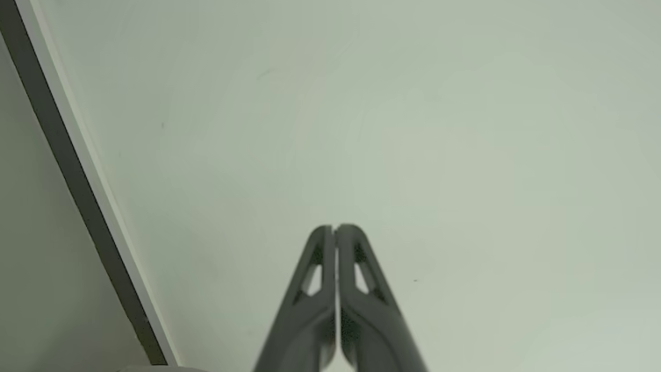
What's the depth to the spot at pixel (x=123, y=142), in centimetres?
68.6 cm
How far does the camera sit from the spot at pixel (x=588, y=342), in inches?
34.4 in
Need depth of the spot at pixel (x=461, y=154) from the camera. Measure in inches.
26.6 in
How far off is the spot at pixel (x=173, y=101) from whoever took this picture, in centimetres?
64.6 cm
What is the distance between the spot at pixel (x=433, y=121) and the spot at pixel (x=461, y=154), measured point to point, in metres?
0.075 m
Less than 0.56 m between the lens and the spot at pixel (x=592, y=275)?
no
